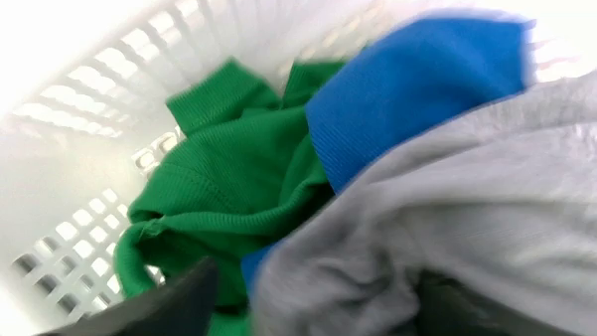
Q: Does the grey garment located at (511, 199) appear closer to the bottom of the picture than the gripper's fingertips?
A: no
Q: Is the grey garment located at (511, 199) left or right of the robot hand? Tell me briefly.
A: right
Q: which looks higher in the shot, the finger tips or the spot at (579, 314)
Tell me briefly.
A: The finger tips are higher in the shot.
